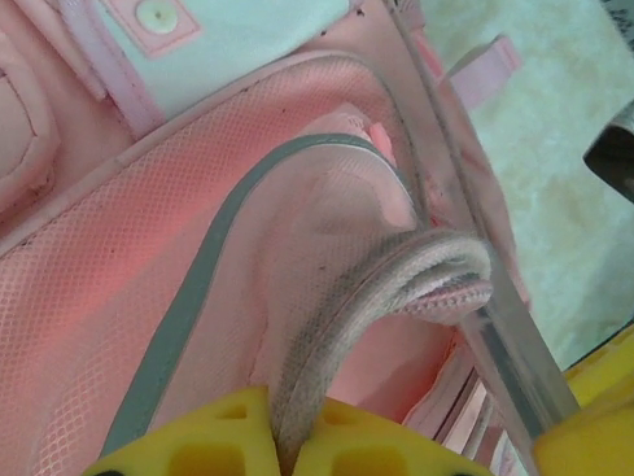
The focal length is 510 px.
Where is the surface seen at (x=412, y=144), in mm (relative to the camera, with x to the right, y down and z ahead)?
(43, -42, 232)

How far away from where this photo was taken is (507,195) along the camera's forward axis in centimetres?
36.6

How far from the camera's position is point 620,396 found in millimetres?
129

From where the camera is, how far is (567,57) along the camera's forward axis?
0.412 metres

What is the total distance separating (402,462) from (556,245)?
361mm

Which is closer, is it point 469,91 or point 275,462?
point 275,462

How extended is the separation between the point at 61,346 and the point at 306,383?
11.1cm

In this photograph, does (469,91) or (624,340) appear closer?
(624,340)

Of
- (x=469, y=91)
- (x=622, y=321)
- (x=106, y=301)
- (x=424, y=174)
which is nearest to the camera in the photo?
(x=106, y=301)

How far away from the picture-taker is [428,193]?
236 mm

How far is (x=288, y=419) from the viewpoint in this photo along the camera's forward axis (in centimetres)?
7.7

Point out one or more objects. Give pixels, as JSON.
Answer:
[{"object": "clear case", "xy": [511, 365]}]

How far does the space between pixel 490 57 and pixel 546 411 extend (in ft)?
0.906

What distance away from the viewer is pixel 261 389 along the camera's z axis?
0.091 meters

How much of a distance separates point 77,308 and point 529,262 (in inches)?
12.28

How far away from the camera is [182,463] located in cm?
7.0

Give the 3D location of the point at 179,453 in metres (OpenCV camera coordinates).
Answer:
(-0.019, 0.030, 0.069)

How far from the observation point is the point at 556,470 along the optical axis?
0.137 metres
